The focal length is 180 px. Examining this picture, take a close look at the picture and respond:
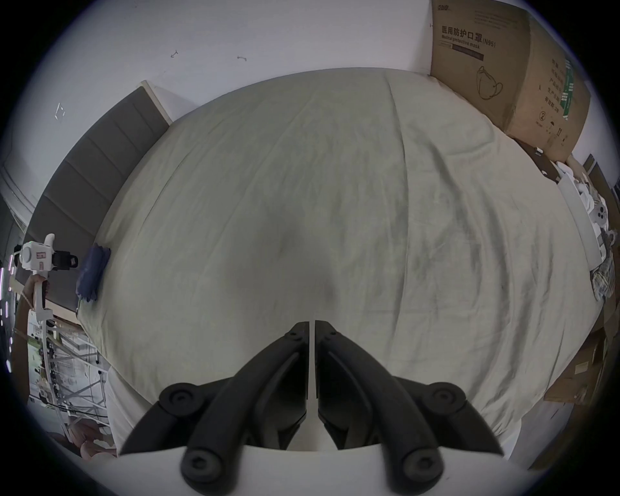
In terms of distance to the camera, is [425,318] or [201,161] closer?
[425,318]

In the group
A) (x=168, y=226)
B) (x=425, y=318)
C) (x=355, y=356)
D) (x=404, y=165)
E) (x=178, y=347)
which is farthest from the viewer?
(x=168, y=226)

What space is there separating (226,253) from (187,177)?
0.25 m

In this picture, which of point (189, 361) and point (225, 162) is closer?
point (189, 361)

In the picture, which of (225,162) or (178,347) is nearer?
(178,347)

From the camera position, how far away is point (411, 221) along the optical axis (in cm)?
18.7

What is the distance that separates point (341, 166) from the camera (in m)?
0.24

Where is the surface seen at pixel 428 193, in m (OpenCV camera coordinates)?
(0.152, -0.071, 0.198)

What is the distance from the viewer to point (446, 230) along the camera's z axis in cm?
17.4

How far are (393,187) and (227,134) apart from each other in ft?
1.32

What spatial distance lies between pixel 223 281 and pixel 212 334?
63 millimetres

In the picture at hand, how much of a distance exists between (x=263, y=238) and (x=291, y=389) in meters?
0.17

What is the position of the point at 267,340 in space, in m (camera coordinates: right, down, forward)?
(-0.042, 0.091, 0.162)

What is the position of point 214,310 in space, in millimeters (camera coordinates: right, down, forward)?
(-110, 71, 185)

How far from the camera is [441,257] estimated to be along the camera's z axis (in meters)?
0.16

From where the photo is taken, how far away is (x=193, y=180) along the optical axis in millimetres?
306

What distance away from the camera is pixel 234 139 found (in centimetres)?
34.2

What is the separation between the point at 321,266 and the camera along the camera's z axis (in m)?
0.18

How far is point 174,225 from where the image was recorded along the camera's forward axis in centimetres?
25.9

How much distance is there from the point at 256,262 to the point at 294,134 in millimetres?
252

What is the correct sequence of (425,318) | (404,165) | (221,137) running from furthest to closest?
(221,137), (404,165), (425,318)

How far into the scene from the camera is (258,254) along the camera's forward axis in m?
0.20

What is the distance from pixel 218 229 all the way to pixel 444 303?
0.940ft
